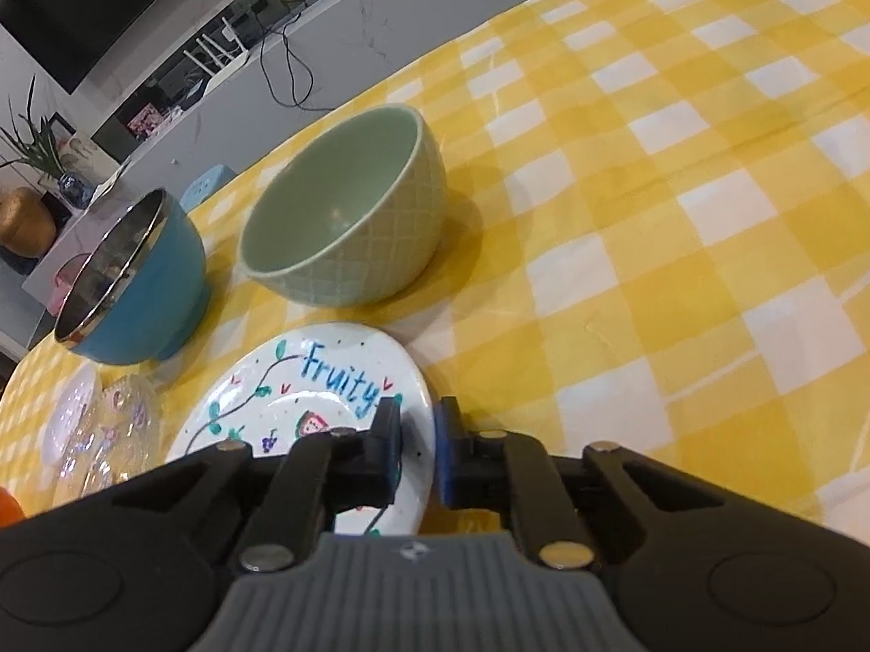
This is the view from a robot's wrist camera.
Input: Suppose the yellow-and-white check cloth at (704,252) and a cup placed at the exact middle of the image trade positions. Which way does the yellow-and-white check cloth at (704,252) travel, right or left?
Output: Left
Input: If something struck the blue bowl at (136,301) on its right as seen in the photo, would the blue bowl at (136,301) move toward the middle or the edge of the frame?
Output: The edge
